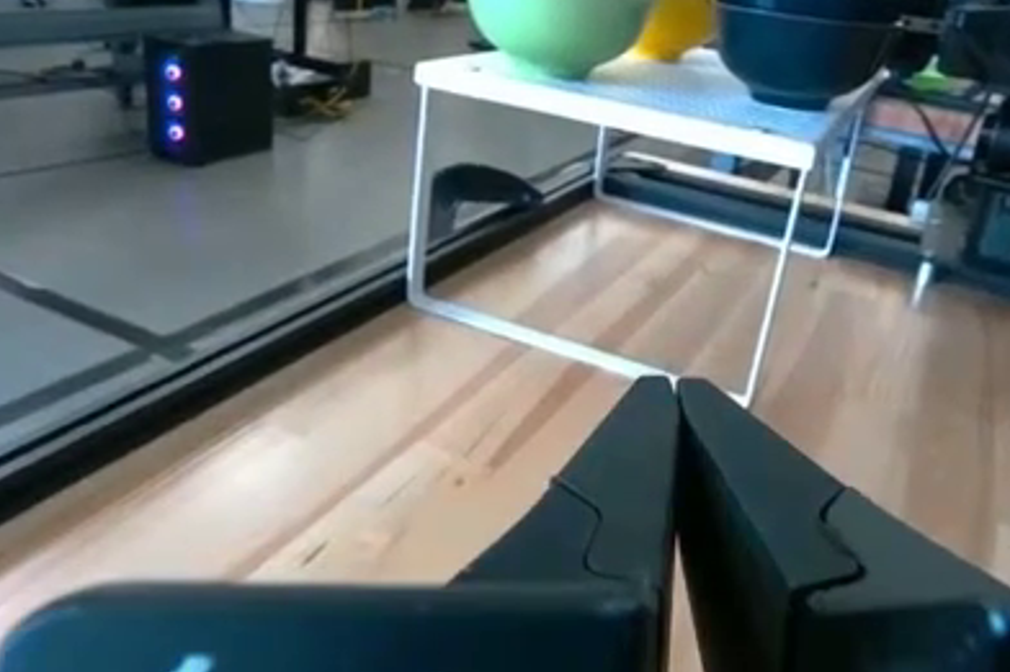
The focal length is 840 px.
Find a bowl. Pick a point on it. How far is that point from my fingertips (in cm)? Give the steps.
Where the fingertips would meet: at (686, 424), depth: about 11.0 cm
Bowl: at (532, 11), depth: about 45.7 cm
Forward = object depth - fingertip depth = 45.7 - 11.0 = 34.7 cm
Right of the fingertips: about -5.2 cm
Down from the fingertips: about -16.5 cm
Total distance = sqrt(forward^2 + right^2 + down^2) = sqrt(34.7^2 + (-5.2)^2 + (-16.5)^2) = 38.8 cm
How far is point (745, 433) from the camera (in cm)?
8.7
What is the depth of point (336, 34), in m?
4.541
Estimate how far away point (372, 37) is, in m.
4.764
